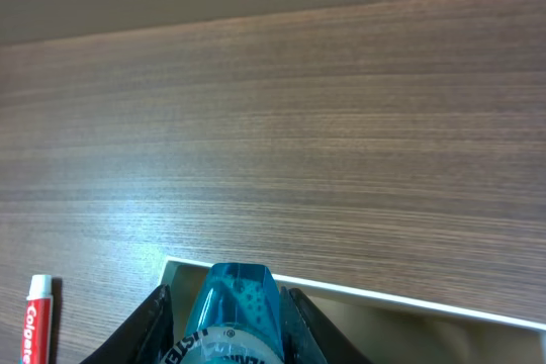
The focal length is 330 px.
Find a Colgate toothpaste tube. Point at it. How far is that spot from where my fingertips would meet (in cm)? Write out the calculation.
Where the fingertips would meet: at (234, 301), depth ≈ 9.5 cm
Colgate toothpaste tube: at (37, 323), depth ≈ 29.0 cm
Forward = object depth - fingertip depth = 29.0 - 9.5 = 19.5 cm
Right of the fingertips ≈ -17.6 cm
Down from the fingertips ≈ 9.2 cm
Straight-line distance = √(forward² + right² + down²) = √(19.5² + (-17.6)² + 9.2²) = 27.8 cm
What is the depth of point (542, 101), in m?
0.265
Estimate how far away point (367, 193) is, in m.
0.275
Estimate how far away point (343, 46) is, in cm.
33.7
